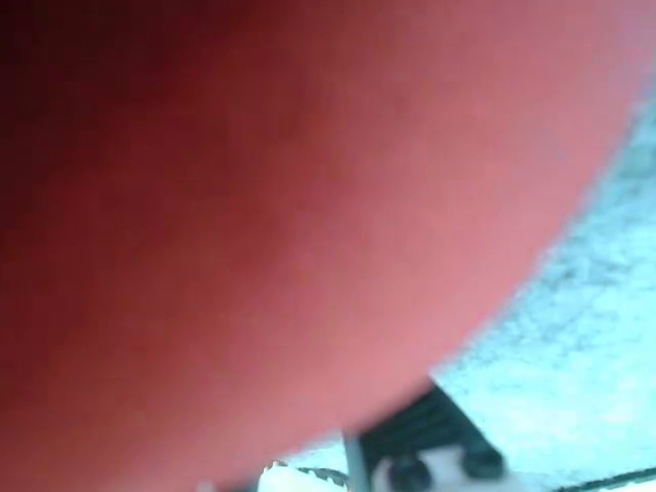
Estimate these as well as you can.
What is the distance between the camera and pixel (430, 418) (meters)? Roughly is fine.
0.09 m
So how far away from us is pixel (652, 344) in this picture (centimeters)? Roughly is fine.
14 cm
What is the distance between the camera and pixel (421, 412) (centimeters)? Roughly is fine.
9 cm
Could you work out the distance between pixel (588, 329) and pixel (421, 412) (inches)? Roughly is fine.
3 in
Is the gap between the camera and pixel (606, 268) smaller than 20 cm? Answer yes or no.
yes
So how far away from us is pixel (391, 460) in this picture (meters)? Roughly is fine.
0.08 m
